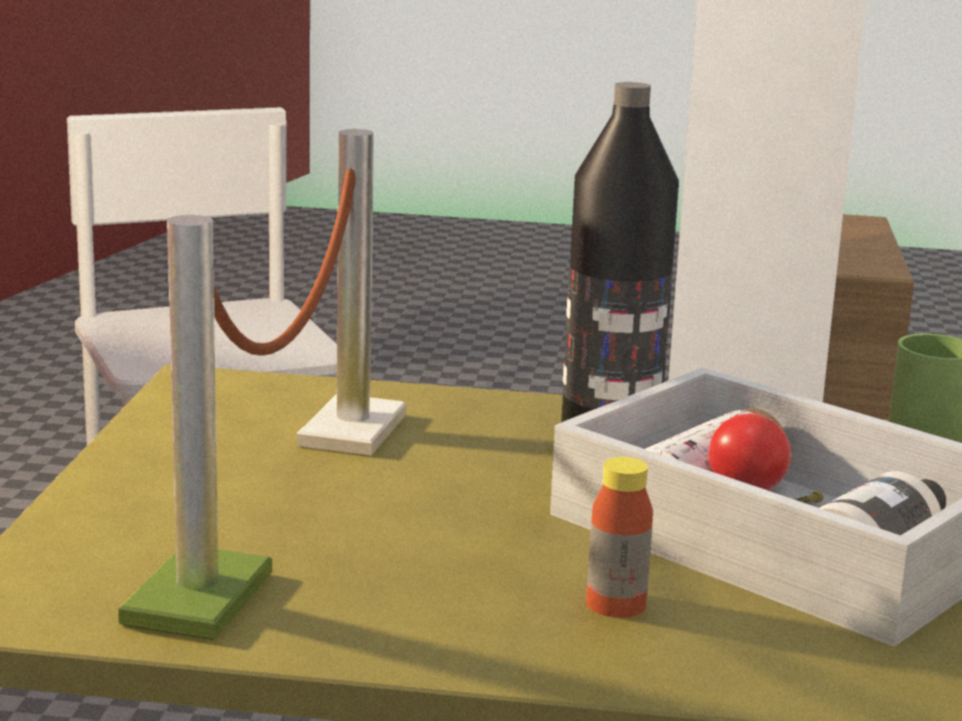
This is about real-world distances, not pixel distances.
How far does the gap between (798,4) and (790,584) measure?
1.609 m

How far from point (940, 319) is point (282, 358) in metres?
2.622

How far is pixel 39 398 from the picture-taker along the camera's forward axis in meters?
4.105

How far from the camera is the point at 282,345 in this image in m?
1.246

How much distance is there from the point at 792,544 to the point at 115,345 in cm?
212.5

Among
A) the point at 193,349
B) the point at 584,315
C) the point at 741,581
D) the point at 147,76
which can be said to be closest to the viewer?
the point at 193,349

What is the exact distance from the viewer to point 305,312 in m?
1.298

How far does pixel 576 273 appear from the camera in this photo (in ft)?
4.612

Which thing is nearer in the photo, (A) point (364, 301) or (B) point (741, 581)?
(B) point (741, 581)

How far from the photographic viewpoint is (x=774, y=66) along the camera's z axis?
2.622 meters

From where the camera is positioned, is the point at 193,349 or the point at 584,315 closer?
the point at 193,349

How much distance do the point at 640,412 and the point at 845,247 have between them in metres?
2.025

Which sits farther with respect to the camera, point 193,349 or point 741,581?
point 741,581

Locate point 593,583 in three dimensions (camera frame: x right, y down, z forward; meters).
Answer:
(0.078, 0.154, 1.152)

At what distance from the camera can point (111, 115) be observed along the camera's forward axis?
3.148 m

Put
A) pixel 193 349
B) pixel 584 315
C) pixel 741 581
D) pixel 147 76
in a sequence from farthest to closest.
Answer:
pixel 147 76
pixel 584 315
pixel 741 581
pixel 193 349

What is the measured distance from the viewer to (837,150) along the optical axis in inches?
104.39

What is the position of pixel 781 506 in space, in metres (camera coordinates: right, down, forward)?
(0.209, 0.102, 1.161)

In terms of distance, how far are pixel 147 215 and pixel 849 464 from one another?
2145mm

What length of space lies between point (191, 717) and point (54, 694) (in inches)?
9.71

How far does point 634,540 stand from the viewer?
1.132 m

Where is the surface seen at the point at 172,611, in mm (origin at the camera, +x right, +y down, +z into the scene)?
(-204, 166, 1103)

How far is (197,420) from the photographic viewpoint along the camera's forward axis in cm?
109.5
